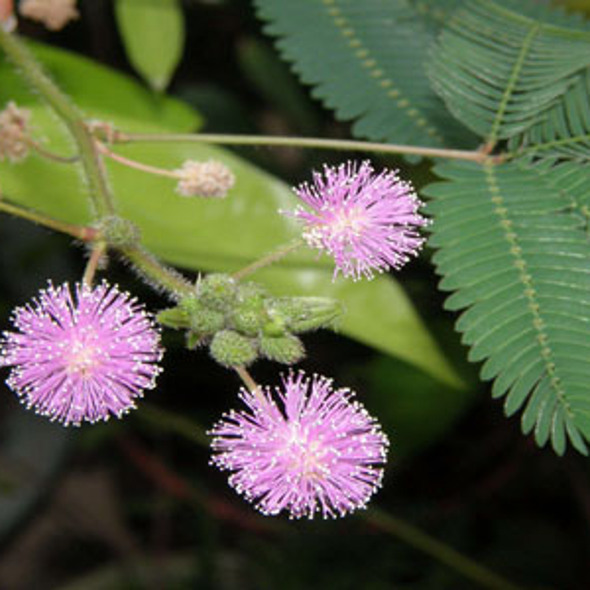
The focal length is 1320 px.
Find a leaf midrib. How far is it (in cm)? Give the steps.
Pixel: (526, 284)
Opposite edges: (486, 164), (567, 412)
Span in pixels = √((567 − 486)² + (412 − 164)²) = 261 px
Physical span ≈ 2.9 cm
Depth = focal length × physical span / span in pixels = 1320 × 2.9 / 261 = 14.7 cm
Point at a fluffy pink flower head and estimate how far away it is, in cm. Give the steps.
Pixel: (301, 449)
Opposite edges: (211, 433), (384, 461)
Span in pixels = √((384 − 211)² + (461 − 433)²) = 175 px
Physical span ≈ 1.9 cm
Depth = focal length × physical span / span in pixels = 1320 × 1.9 / 175 = 14.3 cm
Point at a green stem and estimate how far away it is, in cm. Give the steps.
Pixel: (303, 144)
Opposite edges: (115, 136), (488, 156)
Span in pixels = √((488 − 115)² + (156 − 136)²) = 374 px
Physical span ≈ 4.5 cm
Depth = focal length × physical span / span in pixels = 1320 × 4.5 / 374 = 15.9 cm
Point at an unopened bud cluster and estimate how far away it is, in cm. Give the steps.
Pixel: (248, 321)
Opposite edges: (160, 315), (333, 323)
Span in pixels = √((333 − 160)² + (323 − 315)²) = 173 px
Physical span ≈ 1.9 cm
Depth = focal length × physical span / span in pixels = 1320 × 1.9 / 173 = 14.5 cm
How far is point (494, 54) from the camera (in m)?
0.16
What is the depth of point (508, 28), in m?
0.17
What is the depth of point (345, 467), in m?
0.14
